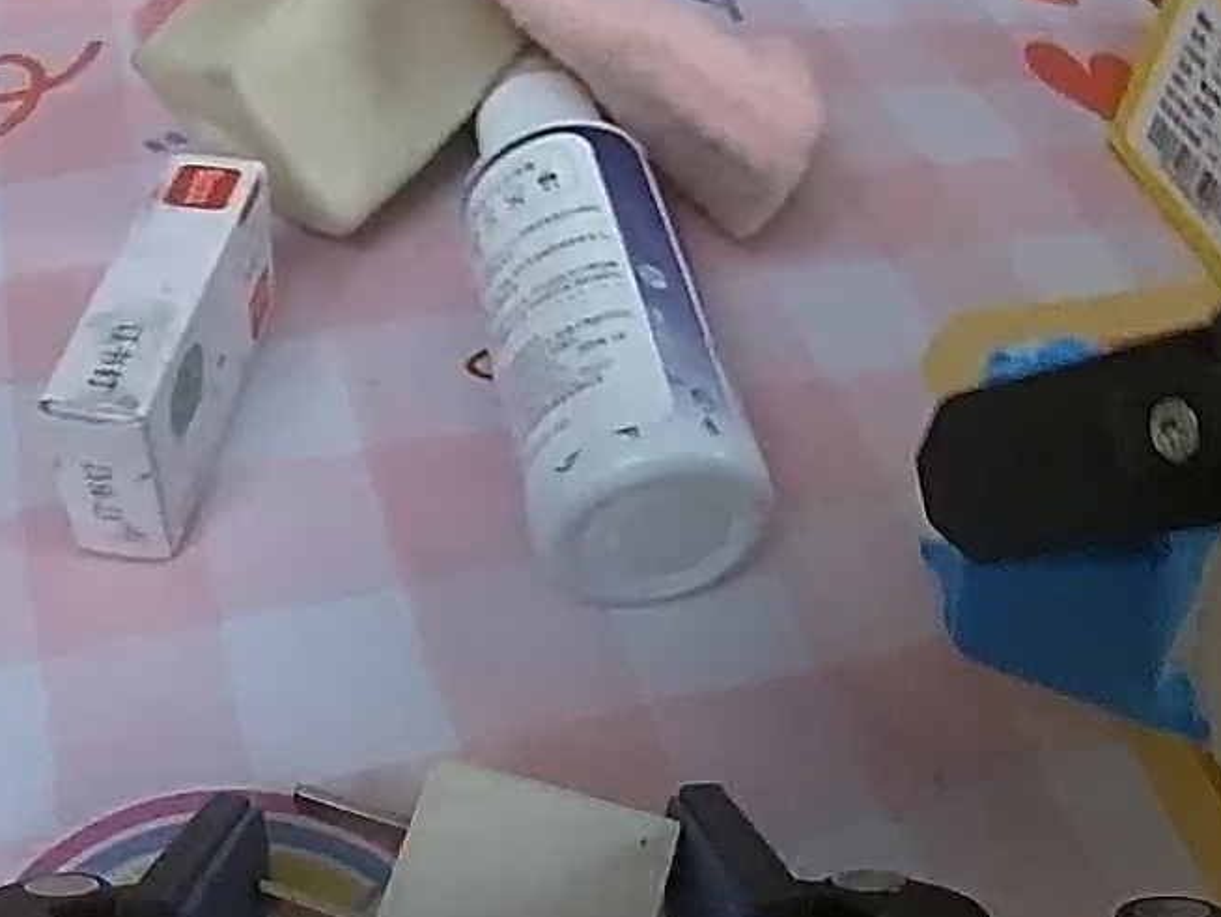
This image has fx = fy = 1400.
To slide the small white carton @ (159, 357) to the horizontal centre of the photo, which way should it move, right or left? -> right
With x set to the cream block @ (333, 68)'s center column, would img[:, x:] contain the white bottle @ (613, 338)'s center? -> yes
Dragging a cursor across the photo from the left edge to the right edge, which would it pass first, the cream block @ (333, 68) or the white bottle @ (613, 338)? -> the cream block
